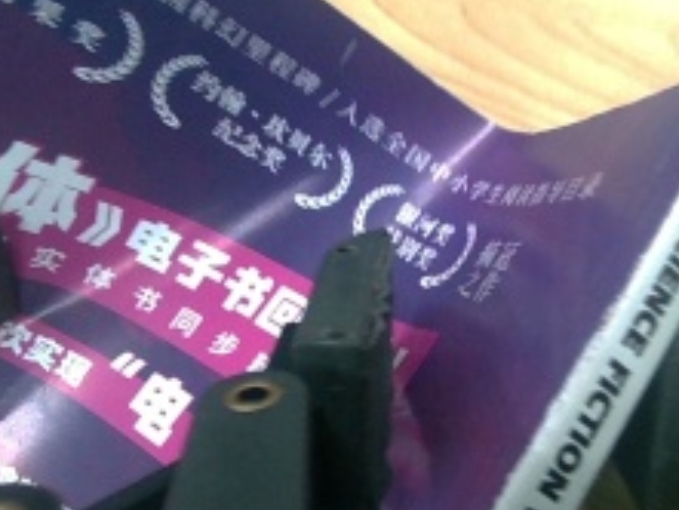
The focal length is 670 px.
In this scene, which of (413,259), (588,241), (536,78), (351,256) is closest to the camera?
(588,241)

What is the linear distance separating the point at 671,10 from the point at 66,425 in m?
0.145

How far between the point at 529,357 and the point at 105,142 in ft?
0.311

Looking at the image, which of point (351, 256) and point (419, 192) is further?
point (419, 192)

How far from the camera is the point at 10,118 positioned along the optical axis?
12.6 centimetres

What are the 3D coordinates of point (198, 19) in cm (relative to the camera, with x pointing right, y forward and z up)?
(-2.6, 13.0, 4.4)

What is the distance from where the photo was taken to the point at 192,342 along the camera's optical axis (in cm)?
13.0

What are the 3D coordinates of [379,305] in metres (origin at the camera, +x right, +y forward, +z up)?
(0.005, 0.079, -0.006)

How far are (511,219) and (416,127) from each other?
53 millimetres

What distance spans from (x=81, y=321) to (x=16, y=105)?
40mm

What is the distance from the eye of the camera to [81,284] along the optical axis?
13.4cm

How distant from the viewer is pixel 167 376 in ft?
0.420

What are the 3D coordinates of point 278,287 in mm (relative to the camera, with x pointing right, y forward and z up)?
(-11, 132, -6)

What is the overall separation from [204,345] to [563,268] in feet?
0.259

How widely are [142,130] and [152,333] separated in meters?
0.038

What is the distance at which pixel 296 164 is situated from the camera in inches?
5.40

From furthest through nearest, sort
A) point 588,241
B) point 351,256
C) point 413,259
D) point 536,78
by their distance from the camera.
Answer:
point 536,78 > point 413,259 > point 351,256 > point 588,241

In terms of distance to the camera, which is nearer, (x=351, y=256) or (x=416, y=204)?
(x=351, y=256)

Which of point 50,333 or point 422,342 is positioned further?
point 50,333

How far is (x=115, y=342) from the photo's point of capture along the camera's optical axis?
5.18 inches

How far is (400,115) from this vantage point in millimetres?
138

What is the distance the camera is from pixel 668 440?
6.4cm

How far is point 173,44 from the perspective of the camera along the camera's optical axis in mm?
130
